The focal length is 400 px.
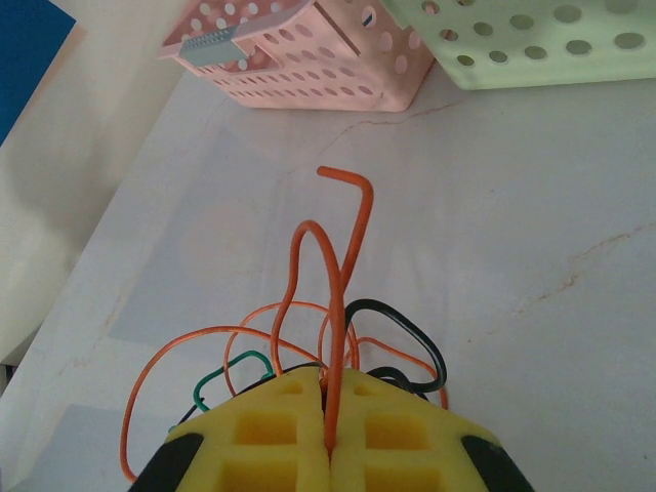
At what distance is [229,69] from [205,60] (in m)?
0.034

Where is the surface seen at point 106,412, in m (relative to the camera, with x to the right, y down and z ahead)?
(-0.170, 0.129, 0.308)

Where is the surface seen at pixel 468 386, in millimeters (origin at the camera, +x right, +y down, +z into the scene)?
(50, 49, 140)

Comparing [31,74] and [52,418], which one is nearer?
[52,418]

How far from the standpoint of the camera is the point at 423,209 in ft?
0.606

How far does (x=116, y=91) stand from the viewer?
0.603 meters

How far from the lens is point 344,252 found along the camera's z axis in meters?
0.207

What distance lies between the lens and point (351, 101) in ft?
0.769

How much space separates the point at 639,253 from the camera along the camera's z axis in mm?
122

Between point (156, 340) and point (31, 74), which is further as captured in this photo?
point (31, 74)

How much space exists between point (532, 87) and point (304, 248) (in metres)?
0.136

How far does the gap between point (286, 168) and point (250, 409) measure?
223mm

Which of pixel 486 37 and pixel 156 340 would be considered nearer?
pixel 486 37

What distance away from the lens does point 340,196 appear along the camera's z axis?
8.95 inches

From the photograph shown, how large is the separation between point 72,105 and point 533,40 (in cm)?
62.6

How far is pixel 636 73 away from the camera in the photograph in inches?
5.47

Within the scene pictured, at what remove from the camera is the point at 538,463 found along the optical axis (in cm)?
11.8
